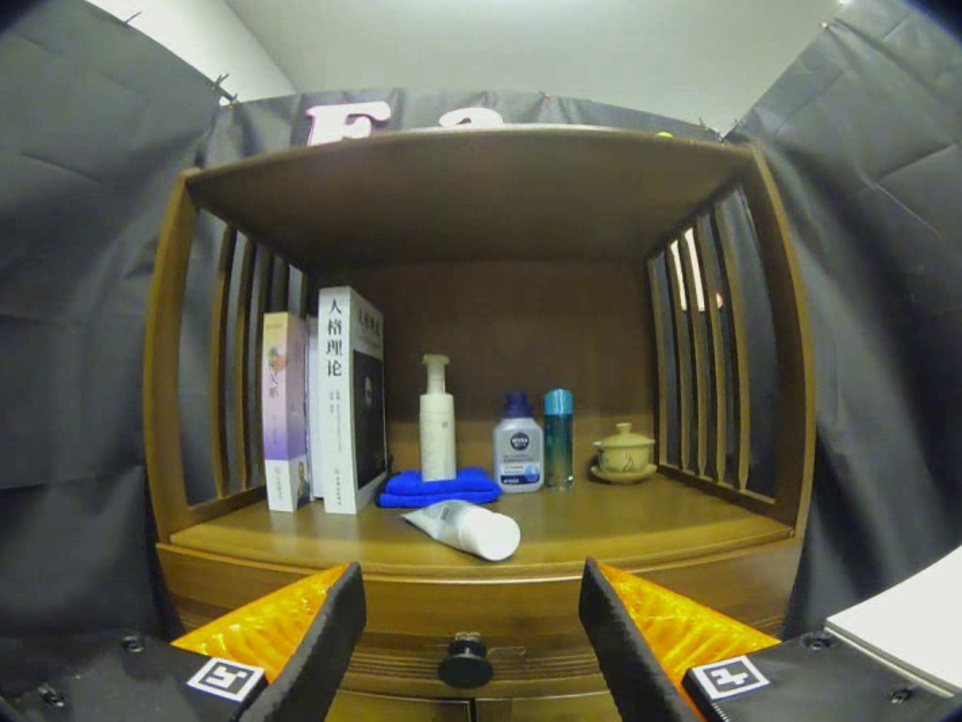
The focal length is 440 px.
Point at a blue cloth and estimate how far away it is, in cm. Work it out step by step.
Location: (407, 494)
Edge pixels: (382, 490), (498, 485)
Size in pixels = sqrt((498 - 382)^2 + (490 - 485)^2) = 116 px
True size: about 12.9 cm
Distance from the camera = focal length * true size / size in pixels = 440 * 12.9 / 116 = 48.9 cm
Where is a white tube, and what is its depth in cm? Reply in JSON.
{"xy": [454, 521], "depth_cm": 32.8}
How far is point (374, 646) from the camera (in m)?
0.278
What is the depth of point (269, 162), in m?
0.319
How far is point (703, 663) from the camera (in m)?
0.074
